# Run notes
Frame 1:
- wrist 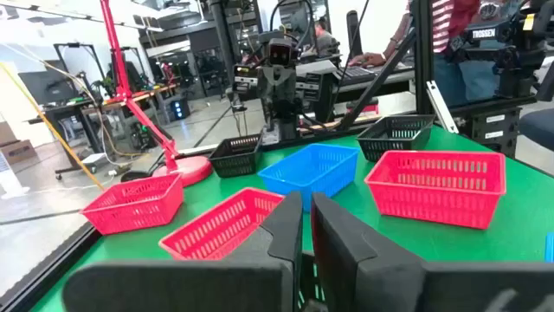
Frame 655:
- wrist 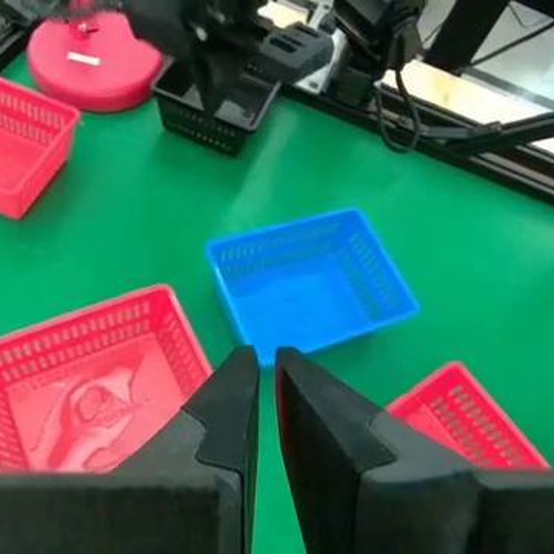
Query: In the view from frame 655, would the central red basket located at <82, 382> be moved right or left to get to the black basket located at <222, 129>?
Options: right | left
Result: right
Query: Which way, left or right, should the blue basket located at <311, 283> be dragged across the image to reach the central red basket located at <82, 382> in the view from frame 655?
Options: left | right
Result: left
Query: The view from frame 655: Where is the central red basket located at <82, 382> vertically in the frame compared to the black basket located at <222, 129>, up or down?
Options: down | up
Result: down
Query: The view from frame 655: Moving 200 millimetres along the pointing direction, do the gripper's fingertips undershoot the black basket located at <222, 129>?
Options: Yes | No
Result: Yes
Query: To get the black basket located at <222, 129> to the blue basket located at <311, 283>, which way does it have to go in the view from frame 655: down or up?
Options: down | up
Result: down
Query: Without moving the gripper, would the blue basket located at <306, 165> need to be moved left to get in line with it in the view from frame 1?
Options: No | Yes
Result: Yes
